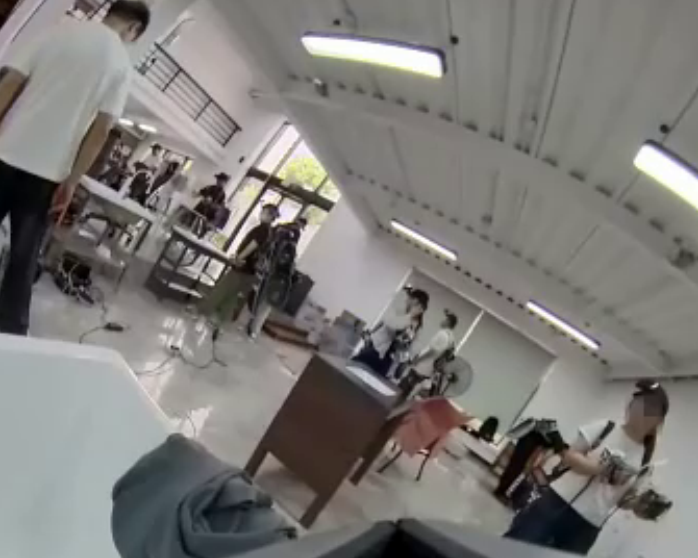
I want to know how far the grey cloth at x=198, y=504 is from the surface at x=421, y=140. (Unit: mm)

Approx. 3456 millimeters

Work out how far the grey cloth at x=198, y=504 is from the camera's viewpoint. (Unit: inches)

Approx. 16.4 inches

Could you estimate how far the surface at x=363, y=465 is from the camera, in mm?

Approx. 1833 millimeters

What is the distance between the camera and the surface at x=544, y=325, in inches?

Approx. 151.8 inches

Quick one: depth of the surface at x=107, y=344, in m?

Approx. 1.750 meters

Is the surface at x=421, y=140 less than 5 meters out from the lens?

Yep

